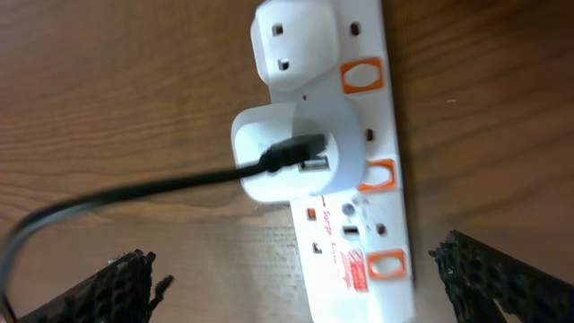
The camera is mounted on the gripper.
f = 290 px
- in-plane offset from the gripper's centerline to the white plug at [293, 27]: Right: 0.2 inches and up: 2.8 inches
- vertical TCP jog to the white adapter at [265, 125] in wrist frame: Up: 1.1 inches
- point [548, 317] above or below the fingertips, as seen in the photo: Below
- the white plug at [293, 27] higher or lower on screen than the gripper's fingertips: Higher
